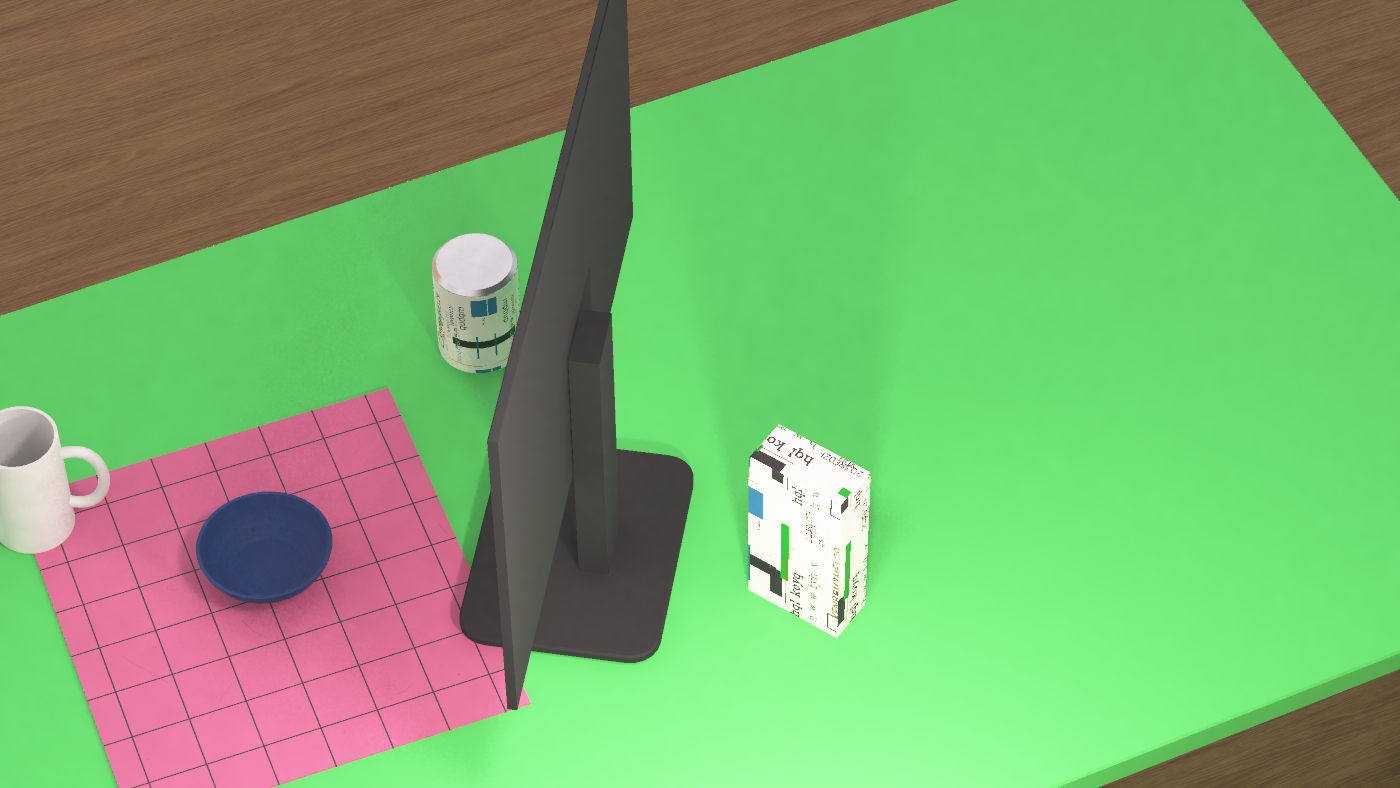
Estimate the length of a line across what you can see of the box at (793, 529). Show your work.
True span: about 10.1 cm
Edge pixels: (749, 528), (867, 533)
Apparent span = sqrt((867 - 749)^2 + (533 - 528)^2) = 118 px
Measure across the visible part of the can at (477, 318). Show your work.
True span: about 12.6 cm
Edge pixels: (472, 233), (481, 373)
Apparent span = sqrt((481 - 472)^2 + (373 - 233)^2) = 140 px
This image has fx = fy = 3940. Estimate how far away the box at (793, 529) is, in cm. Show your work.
Distance from the camera = focal length * true span / apparent span = 3940 * 10.1 / 118 = 337.2 cm
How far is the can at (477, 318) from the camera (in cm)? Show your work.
Distance from the camera = focal length * true span / apparent span = 3940 * 12.6 / 140 = 354.6 cm
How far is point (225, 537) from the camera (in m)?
3.33
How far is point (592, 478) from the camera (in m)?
3.21
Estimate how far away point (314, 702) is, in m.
3.23
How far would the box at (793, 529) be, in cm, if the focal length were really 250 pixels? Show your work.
Distance from the camera = focal length * true span / apparent span = 250 * 10.1 / 118 = 21.4 cm
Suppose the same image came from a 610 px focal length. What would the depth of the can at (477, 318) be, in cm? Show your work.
Distance from the camera = focal length * true span / apparent span = 610 * 12.6 / 140 = 54.9 cm
